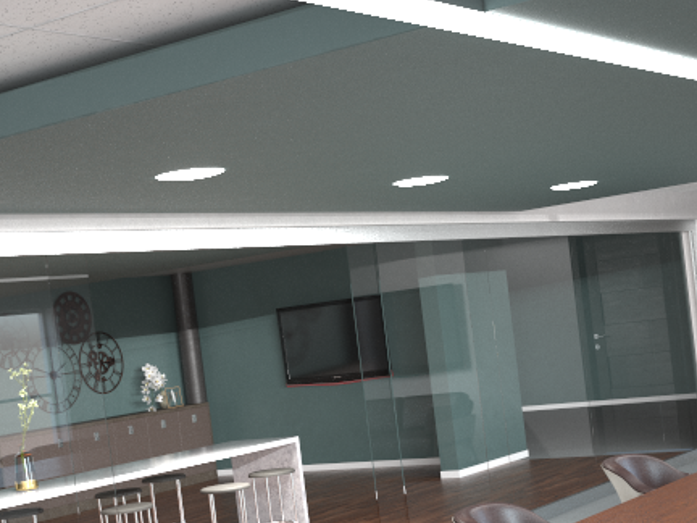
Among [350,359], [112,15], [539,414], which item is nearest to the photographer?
[112,15]

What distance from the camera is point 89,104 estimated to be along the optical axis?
12.0 feet

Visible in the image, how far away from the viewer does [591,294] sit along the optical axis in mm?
10397

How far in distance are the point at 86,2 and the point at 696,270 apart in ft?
31.7

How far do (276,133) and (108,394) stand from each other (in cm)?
1045

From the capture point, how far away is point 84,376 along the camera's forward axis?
6.11 metres

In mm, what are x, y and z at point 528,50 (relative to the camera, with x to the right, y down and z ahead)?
(437, -509, 3546)

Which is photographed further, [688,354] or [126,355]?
[126,355]

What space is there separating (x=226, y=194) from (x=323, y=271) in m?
8.53

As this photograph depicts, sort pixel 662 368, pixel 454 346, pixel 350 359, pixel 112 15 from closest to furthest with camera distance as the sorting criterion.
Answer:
pixel 112 15
pixel 454 346
pixel 662 368
pixel 350 359

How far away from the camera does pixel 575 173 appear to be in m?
7.09

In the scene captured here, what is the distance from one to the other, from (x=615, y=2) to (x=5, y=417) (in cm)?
345

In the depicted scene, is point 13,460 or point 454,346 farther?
point 454,346

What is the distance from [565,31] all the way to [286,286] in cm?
1153

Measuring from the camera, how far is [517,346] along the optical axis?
30.7 ft

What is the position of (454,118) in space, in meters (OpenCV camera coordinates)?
(0.33, -0.45, 4.58)

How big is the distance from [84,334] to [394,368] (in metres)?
2.43

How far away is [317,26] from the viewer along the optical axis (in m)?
3.27

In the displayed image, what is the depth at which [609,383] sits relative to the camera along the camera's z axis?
10.5 meters

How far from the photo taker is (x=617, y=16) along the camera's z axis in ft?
10.7

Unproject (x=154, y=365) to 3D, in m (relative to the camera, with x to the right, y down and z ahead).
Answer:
(-2.06, 1.10, 15.08)

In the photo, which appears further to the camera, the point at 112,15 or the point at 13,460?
the point at 13,460

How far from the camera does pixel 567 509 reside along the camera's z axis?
9.63 m
